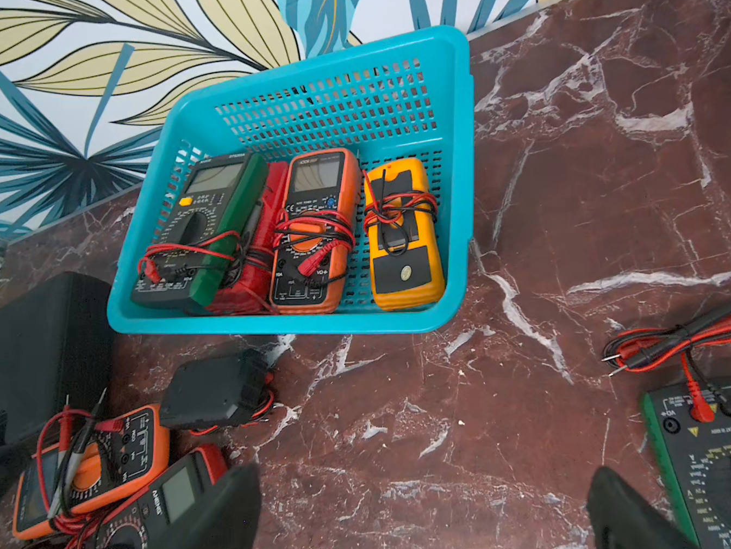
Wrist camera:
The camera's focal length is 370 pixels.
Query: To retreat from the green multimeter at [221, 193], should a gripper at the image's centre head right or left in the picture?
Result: right
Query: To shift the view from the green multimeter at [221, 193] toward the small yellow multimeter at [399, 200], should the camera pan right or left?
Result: right
